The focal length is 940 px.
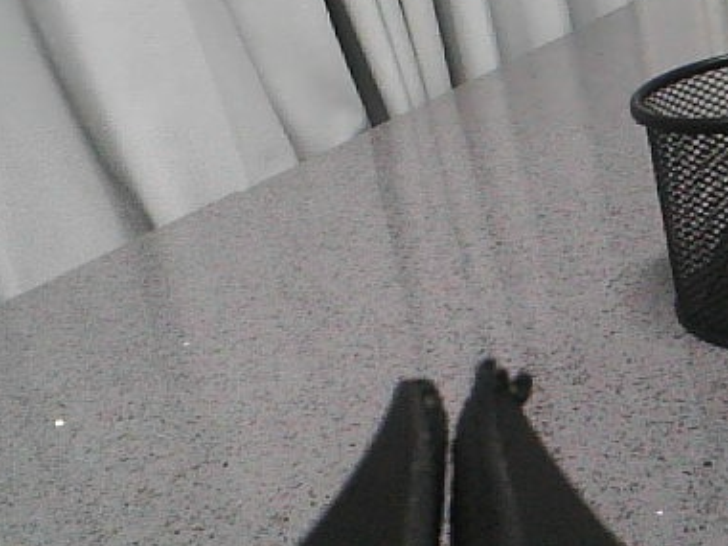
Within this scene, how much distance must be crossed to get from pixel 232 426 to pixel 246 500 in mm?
56

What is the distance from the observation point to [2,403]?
506 mm

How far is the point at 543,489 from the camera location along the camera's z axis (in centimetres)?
8.7

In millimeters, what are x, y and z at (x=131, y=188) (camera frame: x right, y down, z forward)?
(-166, -61, 695)

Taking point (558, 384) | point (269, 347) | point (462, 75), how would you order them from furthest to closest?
point (462, 75)
point (269, 347)
point (558, 384)

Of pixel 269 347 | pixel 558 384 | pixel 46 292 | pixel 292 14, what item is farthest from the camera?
pixel 292 14

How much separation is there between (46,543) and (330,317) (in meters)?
0.169

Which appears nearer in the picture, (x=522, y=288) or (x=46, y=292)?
(x=522, y=288)

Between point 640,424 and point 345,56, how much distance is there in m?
0.557

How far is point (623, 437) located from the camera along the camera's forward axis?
341mm

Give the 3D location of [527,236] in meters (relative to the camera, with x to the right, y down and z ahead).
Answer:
(0.091, -0.020, 0.519)

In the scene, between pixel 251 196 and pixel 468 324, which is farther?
pixel 251 196

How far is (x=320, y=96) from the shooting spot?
812mm

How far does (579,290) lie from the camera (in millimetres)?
447

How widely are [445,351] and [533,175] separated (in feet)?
0.691

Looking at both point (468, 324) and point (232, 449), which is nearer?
point (232, 449)

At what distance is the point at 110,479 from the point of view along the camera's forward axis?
0.413 m

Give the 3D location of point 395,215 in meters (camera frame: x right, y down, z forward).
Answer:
(0.020, -0.036, 0.599)

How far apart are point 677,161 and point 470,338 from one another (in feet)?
0.430

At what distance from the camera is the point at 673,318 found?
0.402 m

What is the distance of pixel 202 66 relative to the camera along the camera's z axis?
2.246ft

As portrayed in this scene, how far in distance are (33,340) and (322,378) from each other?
21.4cm

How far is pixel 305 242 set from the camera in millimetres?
597
